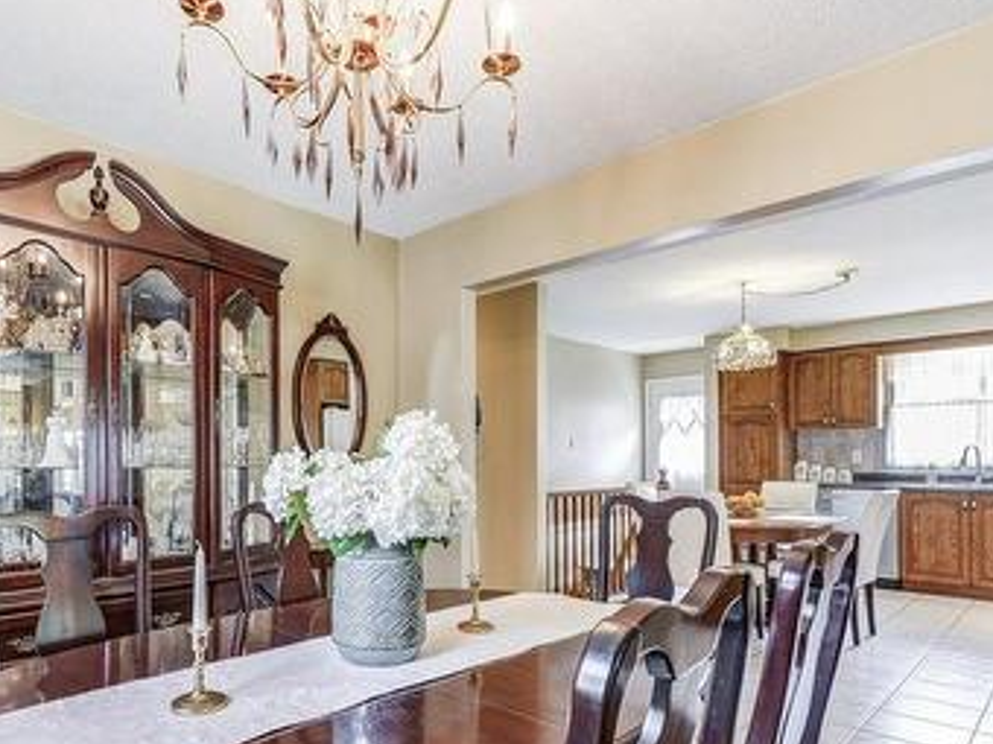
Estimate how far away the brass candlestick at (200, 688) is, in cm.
125.6
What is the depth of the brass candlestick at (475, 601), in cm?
189.7
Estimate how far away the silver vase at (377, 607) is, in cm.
148.4
